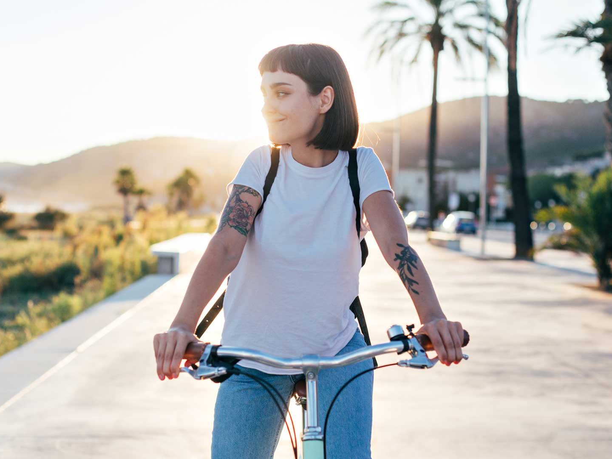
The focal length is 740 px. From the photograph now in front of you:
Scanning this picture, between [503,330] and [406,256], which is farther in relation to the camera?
[503,330]

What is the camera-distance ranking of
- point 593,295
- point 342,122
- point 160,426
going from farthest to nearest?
point 593,295 → point 160,426 → point 342,122

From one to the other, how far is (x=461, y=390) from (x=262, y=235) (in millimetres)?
3766

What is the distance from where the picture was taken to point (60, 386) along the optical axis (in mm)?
5426

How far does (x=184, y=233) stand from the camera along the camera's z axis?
23.2 m

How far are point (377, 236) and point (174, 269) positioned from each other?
12.0 meters

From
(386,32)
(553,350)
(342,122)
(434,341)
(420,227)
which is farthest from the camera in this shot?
(420,227)

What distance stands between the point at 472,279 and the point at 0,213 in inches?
1804

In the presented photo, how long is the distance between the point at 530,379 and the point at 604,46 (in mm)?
7606

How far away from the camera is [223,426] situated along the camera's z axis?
1.96 m

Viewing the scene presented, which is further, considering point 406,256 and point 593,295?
point 593,295

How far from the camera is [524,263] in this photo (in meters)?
18.4

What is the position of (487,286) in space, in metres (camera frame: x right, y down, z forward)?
(3.10, 0.97, 12.63)

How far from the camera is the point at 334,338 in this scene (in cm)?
211

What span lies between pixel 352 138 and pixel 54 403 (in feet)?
11.8

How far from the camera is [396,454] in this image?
160 inches

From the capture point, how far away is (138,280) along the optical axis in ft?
44.4

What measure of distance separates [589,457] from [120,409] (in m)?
2.89

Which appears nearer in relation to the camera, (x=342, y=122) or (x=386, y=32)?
(x=342, y=122)

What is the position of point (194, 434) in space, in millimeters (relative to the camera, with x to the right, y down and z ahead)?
(-657, 1213, 4378)

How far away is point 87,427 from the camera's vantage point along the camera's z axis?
4.47 metres

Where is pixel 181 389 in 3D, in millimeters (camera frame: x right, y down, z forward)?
(-918, 1185, 5469)

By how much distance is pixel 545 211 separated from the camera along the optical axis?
44.2 feet
